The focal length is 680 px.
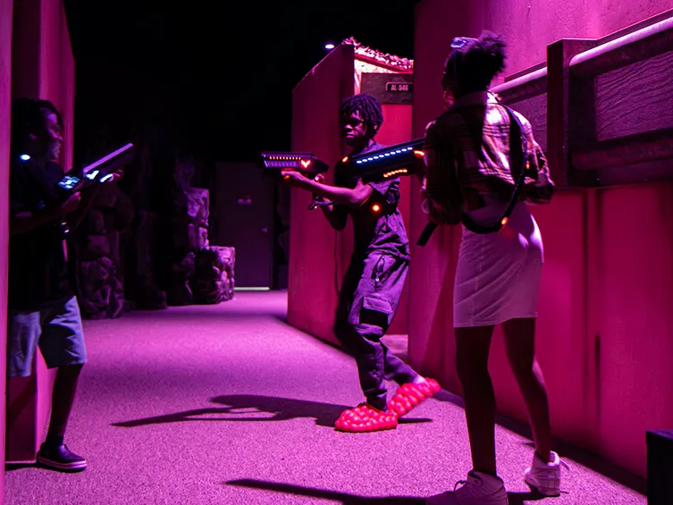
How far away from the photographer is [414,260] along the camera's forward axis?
15.2 feet

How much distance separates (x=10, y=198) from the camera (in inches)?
92.3

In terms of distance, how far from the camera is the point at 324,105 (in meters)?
6.33

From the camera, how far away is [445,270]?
4.11 metres

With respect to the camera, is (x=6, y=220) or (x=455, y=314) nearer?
(x=6, y=220)

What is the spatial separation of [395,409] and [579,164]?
1.42 metres

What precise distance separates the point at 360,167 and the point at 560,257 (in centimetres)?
99

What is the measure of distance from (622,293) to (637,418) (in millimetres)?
464

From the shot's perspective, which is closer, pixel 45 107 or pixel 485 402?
pixel 485 402

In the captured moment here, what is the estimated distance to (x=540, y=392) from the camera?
7.24 feet

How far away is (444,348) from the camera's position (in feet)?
13.5

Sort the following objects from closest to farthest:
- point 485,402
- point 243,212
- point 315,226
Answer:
point 485,402, point 315,226, point 243,212

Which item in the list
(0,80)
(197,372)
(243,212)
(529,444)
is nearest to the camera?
(0,80)

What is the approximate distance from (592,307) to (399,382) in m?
1.07

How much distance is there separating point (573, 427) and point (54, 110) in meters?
2.46

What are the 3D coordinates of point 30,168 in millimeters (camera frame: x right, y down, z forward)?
(-1106, -304, 2408)

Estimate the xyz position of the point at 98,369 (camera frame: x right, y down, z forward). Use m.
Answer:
(-1.66, 0.82, 4.67)

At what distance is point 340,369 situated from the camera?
4800mm

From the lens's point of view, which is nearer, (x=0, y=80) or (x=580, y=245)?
(x=0, y=80)

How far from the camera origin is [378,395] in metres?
3.22

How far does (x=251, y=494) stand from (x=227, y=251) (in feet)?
31.3

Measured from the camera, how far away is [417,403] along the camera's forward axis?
3.39m

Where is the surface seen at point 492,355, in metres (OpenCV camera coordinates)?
(0.81, 0.53, 3.58)
